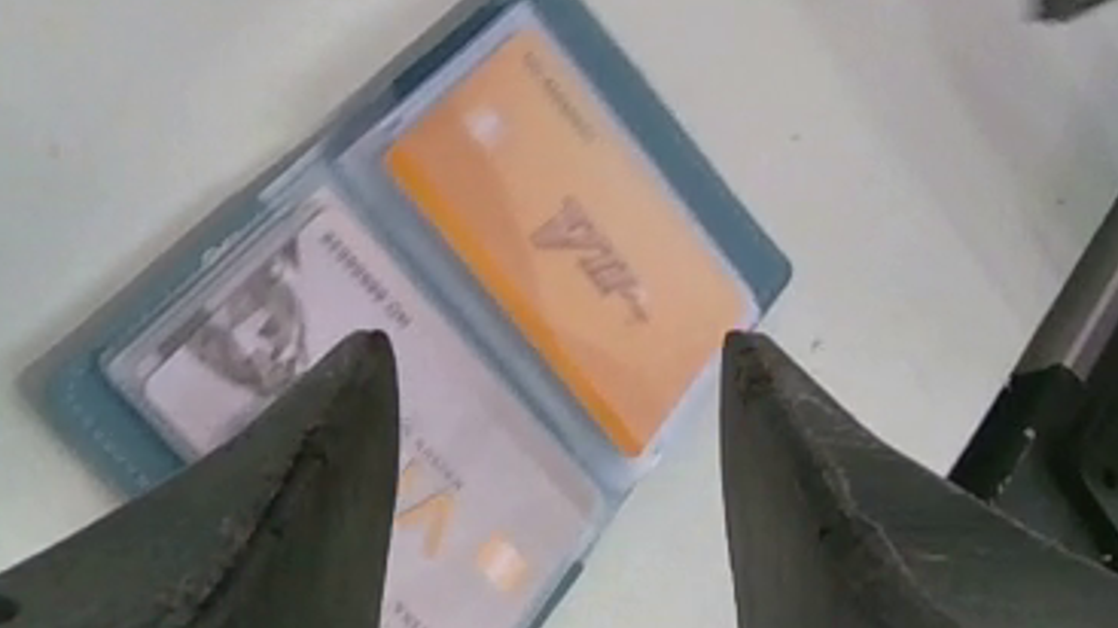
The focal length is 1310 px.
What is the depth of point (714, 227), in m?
0.322
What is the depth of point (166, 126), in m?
0.259
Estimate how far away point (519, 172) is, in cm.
28.6
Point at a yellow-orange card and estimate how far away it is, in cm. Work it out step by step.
Pixel: (513, 163)
Edge pixels: (452, 86), (697, 377)
Span in pixels = sqrt((697 - 452)**2 + (377 - 86)**2) = 380 px
Actual span ~ 8.6 cm
Distance = focal length * actual span / span in pixels = 1310 * 8.6 / 380 = 29.6 cm
